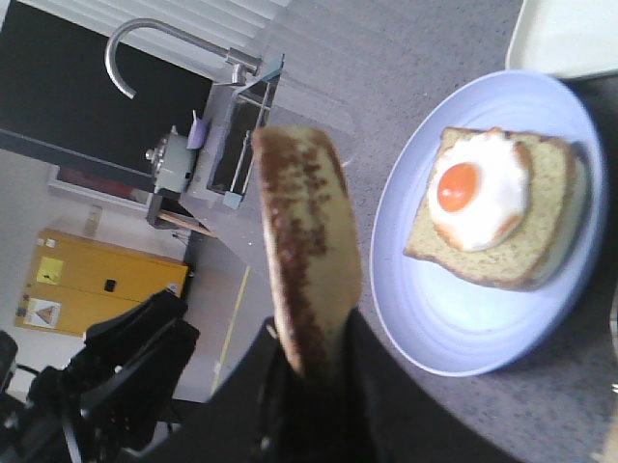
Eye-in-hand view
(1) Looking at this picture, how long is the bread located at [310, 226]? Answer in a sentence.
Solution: In the real world, the longest dimension of the bread located at [310, 226] is about 2.1 inches.
